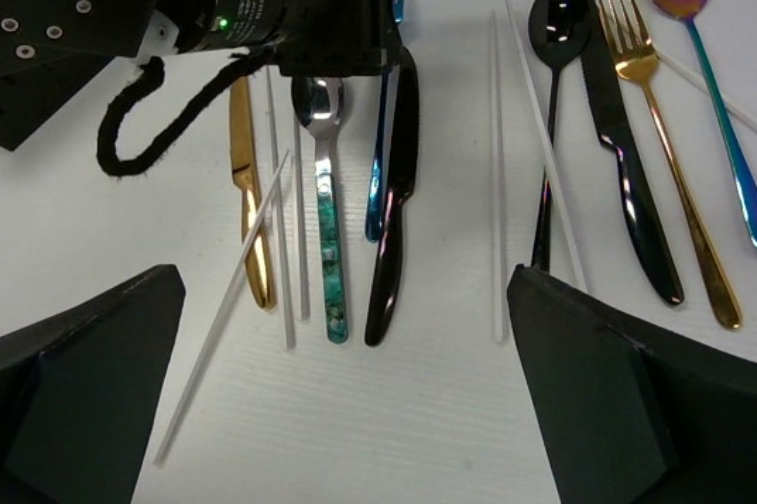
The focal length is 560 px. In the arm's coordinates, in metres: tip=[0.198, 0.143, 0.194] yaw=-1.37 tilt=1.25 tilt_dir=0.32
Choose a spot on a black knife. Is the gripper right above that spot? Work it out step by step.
Black knife: pixel (602, 82)
Where the gripper would land: (464, 353)
Gap right in the picture ≈ 0.099 m
Gap up in the picture ≈ 0.159 m
Picture right, in the arm's axes = (cos(yaw), sin(yaw)) = (cos(-1.37), sin(-1.37)) = (0.199, -0.980)
Picture up, in the arm's axes = (-sin(yaw), cos(yaw)) = (0.980, 0.199)
Move = gap right * picture right + gap up * picture up = 0.099 * (0.199, -0.980) + 0.159 * (0.980, 0.199) = (0.176, -0.065) m
Goal = tip + move = (0.198, 0.143) + (0.176, -0.065) = (0.374, 0.078) m
Length of the move = sqrt(0.176^2 + (-0.065)^2) = 0.188 m
Lined up (within 0.02 m)? 0.188 >= 0.02, so no
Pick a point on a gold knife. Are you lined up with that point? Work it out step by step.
Gold knife: pixel (243, 168)
Where the gripper would land: (464, 353)
Gap right in the picture ≈ -0.155 m
Gap up in the picture ≈ 0.141 m
Picture right, in the arm's axes = (cos(yaw), sin(yaw)) = (cos(-1.37), sin(-1.37)) = (0.199, -0.980)
Picture up, in the arm's axes = (-sin(yaw), cos(yaw)) = (0.980, 0.199)
Move = gap right * picture right + gap up * picture up = -0.155 * (0.199, -0.980) + 0.141 * (0.980, 0.199) = (0.107, 0.180) m
Goal = tip + move = (0.198, 0.143) + (0.107, 0.180) = (0.305, 0.323) m
Length of the move = sqrt(0.107^2 + 0.180^2) = 0.209 m
Lined up (within 0.02 m)? 0.209 >= 0.02, so no
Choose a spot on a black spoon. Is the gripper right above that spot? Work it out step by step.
Black spoon: pixel (558, 20)
Where the gripper would land: (464, 353)
Gap right in the picture ≈ 0.079 m
Gap up in the picture ≈ 0.201 m
Picture right, in the arm's axes = (cos(yaw), sin(yaw)) = (cos(-1.37), sin(-1.37)) = (0.199, -0.980)
Picture up, in the arm's axes = (-sin(yaw), cos(yaw)) = (0.980, 0.199)
Move = gap right * picture right + gap up * picture up = 0.079 * (0.199, -0.980) + 0.201 * (0.980, 0.199) = (0.213, -0.037) m
Goal = tip + move = (0.198, 0.143) + (0.213, -0.037) = (0.411, 0.106) m
Length of the move = sqrt(0.213^2 + (-0.037)^2) = 0.216 m
Lined up (within 0.02 m)? 0.216 >= 0.02, so no
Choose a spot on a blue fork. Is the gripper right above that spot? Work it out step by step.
Blue fork: pixel (376, 189)
Where the gripper would land: (464, 353)
Gap right in the picture ≈ -0.050 m
Gap up in the picture ≈ 0.108 m
Picture right, in the arm's axes = (cos(yaw), sin(yaw)) = (cos(-1.37), sin(-1.37)) = (0.199, -0.980)
Picture up, in the arm's axes = (-sin(yaw), cos(yaw)) = (0.980, 0.199)
Move = gap right * picture right + gap up * picture up = -0.050 * (0.199, -0.980) + 0.108 * (0.980, 0.199) = (0.096, 0.070) m
Goal = tip + move = (0.198, 0.143) + (0.096, 0.070) = (0.294, 0.213) m
Length of the move = sqrt(0.096^2 + 0.070^2) = 0.119 m
Lined up (within 0.02 m)? 0.119 >= 0.02, so no
